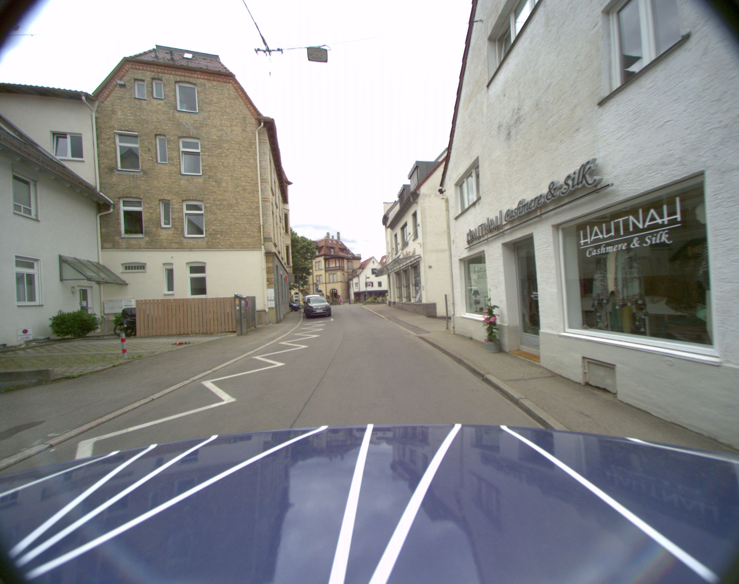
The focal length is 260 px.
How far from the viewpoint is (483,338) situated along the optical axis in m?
6.29

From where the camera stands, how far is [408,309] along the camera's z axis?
18576mm

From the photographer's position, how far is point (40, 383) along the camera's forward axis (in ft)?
16.9

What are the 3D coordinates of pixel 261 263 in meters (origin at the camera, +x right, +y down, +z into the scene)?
(-6.18, -1.77, 14.70)

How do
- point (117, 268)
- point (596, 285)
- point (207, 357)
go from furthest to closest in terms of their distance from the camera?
point (117, 268) → point (207, 357) → point (596, 285)

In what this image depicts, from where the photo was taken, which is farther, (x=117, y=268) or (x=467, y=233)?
(x=117, y=268)

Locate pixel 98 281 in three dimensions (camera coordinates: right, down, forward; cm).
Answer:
(-1195, -59, 1140)

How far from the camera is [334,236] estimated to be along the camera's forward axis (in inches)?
2766

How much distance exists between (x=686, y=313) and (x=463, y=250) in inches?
171

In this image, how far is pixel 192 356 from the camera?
7.59 meters

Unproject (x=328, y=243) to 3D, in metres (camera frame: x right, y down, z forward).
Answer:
(-10.27, -12.38, 62.86)

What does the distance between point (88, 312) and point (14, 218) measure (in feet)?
15.5

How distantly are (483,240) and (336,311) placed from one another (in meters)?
20.1

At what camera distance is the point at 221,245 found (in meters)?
14.2

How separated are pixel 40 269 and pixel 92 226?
367cm

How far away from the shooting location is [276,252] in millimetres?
17255

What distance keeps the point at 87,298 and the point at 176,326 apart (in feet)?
18.3

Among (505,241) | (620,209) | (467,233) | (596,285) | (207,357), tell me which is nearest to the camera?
(620,209)

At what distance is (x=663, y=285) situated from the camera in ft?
12.6

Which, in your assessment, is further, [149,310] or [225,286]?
[225,286]

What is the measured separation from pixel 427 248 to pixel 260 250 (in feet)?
31.2

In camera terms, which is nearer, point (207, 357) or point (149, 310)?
point (207, 357)

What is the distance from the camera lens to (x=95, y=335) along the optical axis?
1221 cm
